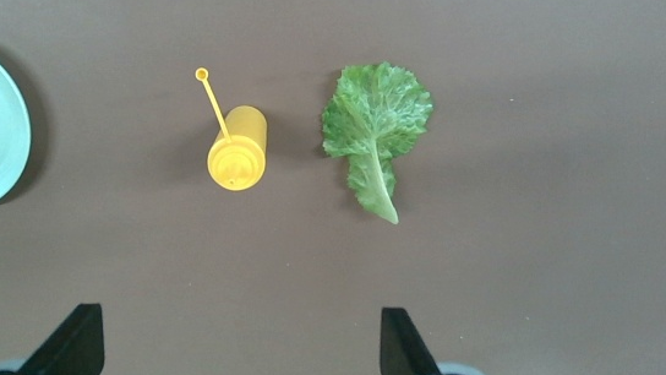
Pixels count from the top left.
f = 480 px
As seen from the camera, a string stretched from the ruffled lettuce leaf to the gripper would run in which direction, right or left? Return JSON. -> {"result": "left"}
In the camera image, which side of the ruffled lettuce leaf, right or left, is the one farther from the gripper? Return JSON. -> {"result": "right"}
